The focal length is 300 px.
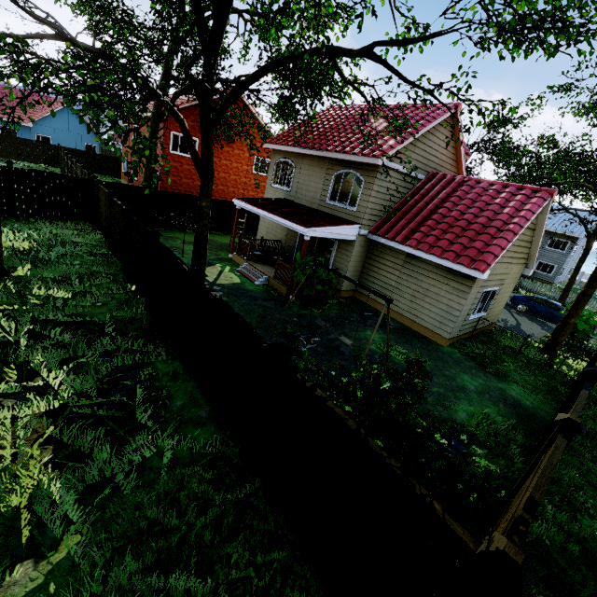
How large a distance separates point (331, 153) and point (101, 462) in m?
13.8

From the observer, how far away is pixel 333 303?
13688mm

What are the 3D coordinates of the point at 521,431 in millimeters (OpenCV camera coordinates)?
(5777, 3437, 7719)

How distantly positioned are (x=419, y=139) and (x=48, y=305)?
15.3 metres

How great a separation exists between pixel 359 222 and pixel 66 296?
443 inches

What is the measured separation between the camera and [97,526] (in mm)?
3980

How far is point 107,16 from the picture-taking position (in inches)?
648

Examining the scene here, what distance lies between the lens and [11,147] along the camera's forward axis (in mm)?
29312

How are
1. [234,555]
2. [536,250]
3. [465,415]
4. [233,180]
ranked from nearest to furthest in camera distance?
[234,555], [465,415], [536,250], [233,180]

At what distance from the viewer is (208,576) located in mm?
3482

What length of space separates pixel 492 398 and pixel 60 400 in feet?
35.8

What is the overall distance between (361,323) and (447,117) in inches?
417

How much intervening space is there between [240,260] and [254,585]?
13549mm

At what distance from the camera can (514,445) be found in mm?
7082

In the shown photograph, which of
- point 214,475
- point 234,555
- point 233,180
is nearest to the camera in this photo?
point 234,555

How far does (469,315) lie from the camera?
12.4m

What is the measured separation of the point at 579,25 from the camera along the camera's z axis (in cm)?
400

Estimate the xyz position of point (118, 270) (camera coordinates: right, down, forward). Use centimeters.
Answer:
(-699, -110, 1156)

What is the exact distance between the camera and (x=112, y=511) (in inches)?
163

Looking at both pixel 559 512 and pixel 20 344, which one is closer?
pixel 559 512

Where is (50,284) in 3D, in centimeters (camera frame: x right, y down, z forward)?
(-780, -46, 940)

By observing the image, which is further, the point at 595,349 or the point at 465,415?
the point at 595,349

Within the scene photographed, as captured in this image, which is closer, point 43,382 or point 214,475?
point 214,475
